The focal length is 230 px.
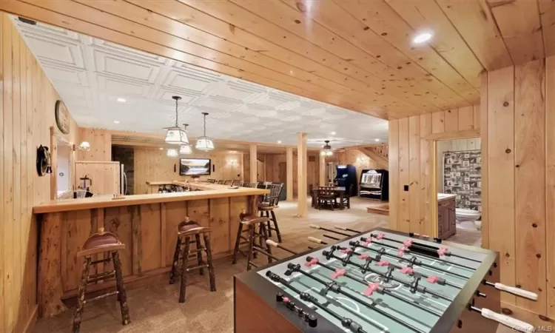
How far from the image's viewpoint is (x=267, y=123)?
205 inches

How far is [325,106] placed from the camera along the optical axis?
3.80m

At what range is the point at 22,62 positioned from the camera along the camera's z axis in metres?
1.86

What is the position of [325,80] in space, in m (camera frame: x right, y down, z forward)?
(0.47, -0.84, 2.27)

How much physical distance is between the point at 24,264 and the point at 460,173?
27.0ft

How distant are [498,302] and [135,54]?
3279 mm

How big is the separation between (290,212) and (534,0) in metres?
6.57

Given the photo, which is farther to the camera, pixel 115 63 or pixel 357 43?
pixel 115 63

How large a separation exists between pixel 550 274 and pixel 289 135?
5638mm

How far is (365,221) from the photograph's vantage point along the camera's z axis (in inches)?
238

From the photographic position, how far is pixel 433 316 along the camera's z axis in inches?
37.3

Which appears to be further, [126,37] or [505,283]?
[505,283]

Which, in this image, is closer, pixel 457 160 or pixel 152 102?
pixel 152 102

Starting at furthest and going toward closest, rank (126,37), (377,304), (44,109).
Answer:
1. (44,109)
2. (126,37)
3. (377,304)

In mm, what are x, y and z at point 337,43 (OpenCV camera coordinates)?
(411, -851, 1605)

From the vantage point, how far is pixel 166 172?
32.8ft

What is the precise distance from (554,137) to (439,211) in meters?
2.56

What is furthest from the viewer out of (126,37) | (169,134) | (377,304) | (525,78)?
(169,134)

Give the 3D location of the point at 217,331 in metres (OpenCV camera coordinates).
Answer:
(-0.48, 1.33, 1.88)

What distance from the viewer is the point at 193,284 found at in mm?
2664

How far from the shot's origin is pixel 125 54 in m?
2.14

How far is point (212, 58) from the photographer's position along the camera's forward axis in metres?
1.88

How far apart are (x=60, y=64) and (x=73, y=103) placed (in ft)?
5.78
